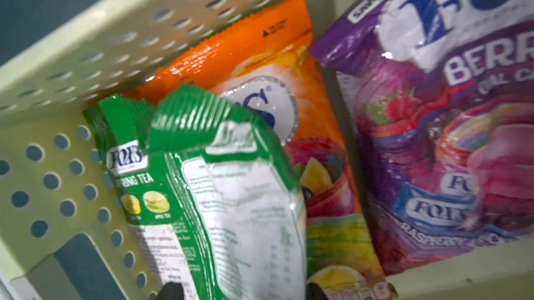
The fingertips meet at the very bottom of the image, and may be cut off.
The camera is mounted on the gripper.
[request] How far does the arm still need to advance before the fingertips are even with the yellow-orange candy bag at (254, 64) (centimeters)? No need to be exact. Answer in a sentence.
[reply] For the fingertips to be even with the yellow-orange candy bag at (254, 64), the arm must advance 6 centimeters.
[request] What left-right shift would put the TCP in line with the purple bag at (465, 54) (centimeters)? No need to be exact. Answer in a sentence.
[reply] The lateral move that lines the hand up with the purple bag at (465, 54) is 9 centimeters right.
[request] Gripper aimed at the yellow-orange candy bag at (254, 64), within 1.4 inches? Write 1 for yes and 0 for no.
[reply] 0
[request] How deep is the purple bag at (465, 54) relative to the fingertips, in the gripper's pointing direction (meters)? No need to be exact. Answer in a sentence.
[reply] Along the gripper's pointing direction, the purple bag at (465, 54) lies ahead of the fingertips by 0.05 meters.
